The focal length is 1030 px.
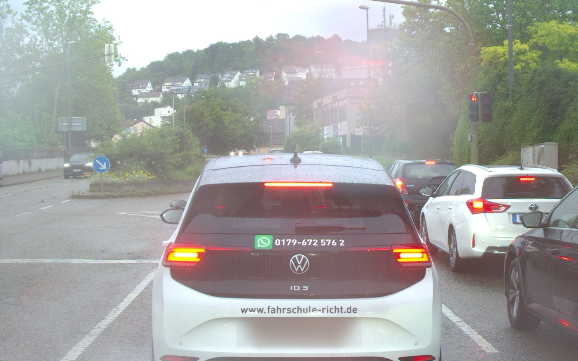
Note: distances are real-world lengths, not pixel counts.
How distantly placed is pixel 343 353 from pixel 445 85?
40970 mm

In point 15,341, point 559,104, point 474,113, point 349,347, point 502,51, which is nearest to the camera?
point 349,347

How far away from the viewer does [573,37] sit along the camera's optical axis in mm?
48140

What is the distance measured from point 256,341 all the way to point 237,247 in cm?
54

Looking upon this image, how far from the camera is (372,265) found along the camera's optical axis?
18.9ft

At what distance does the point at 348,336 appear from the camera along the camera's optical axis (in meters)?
5.72

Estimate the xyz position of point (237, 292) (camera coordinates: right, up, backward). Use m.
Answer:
(-0.28, -0.65, -5.80)

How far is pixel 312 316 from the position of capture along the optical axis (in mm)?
5733

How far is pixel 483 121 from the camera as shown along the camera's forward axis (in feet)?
95.7

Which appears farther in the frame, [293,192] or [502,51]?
[502,51]

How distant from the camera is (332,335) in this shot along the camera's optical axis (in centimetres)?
569

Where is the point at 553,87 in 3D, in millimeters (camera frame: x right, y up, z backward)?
(7629, 2532, -29540)

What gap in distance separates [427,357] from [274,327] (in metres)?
0.89

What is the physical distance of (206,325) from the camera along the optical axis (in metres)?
5.75

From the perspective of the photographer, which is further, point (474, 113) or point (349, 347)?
point (474, 113)

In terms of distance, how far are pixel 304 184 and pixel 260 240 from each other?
395 mm

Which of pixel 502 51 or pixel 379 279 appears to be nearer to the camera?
pixel 379 279

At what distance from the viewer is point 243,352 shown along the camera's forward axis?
226 inches

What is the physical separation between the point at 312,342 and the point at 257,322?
33cm

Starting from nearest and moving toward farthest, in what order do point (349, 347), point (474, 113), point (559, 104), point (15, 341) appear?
point (349, 347)
point (15, 341)
point (559, 104)
point (474, 113)

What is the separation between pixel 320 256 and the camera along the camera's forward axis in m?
5.75

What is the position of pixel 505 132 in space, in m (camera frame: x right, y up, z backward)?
(6.79, 1.37, -32.03)

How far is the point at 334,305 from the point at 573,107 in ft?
78.4
